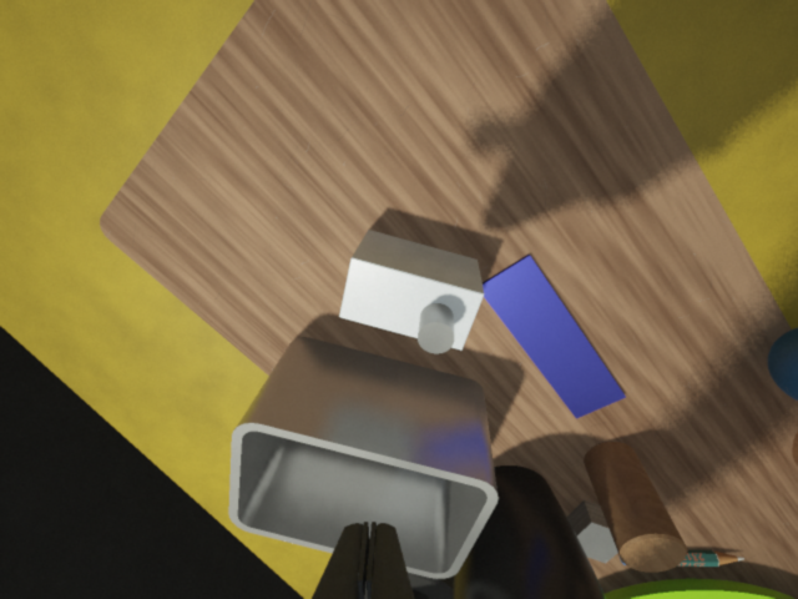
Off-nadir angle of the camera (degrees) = 28 degrees
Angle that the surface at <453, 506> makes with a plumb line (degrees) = 0 degrees
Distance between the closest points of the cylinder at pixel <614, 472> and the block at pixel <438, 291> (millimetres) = 138 millimetres
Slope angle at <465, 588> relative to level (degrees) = 84 degrees
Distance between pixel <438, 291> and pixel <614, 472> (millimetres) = 171 millimetres
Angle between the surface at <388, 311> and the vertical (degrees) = 90 degrees
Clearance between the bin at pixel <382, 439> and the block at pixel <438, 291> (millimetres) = 47 millimetres
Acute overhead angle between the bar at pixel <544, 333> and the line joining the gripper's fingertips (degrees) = 53 degrees
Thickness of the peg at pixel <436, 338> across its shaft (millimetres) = 16 millimetres
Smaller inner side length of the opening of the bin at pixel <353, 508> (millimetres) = 78 millimetres
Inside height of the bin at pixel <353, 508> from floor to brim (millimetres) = 70 millimetres
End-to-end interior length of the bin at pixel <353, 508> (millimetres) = 122 millimetres
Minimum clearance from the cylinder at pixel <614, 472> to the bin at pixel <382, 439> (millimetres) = 80 millimetres
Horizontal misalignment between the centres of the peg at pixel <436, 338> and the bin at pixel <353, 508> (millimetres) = 106 millimetres
